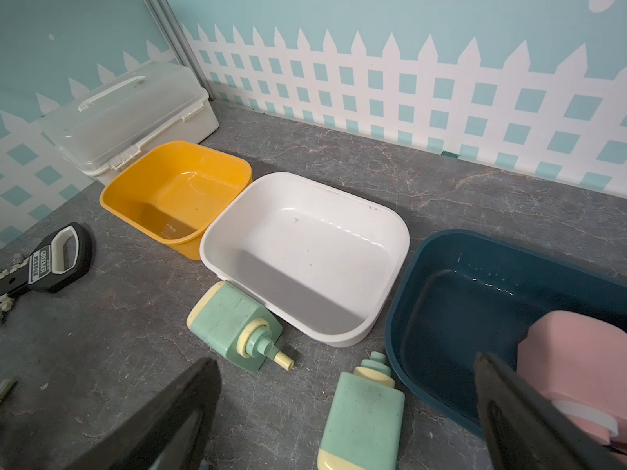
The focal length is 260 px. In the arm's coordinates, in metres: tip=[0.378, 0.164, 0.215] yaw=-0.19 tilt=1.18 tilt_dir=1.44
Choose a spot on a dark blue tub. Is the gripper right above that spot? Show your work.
Dark blue tub: at (434, 293)
Where the gripper would land: (368, 425)
Error right in the image ~ 0.082 m
Error up in the image ~ 0.130 m
Image right, in the arm's axes = (cos(yaw), sin(yaw)) = (cos(-0.19), sin(-0.19)) = (0.982, -0.189)
Image up, in the arm's axes = (-sin(yaw), cos(yaw)) = (0.189, 0.982)
Move = error right * image right + error up * image up = 0.082 * (0.982, -0.189) + 0.130 * (0.189, 0.982) = (0.105, 0.112) m
Goal = tip + move = (0.378, 0.164) + (0.105, 0.112) = (0.483, 0.276) m
Length of the move = sqrt(0.105**2 + 0.112**2) = 0.154 m
Lined up (within 0.02 m)? 0.154 >= 0.02, so no
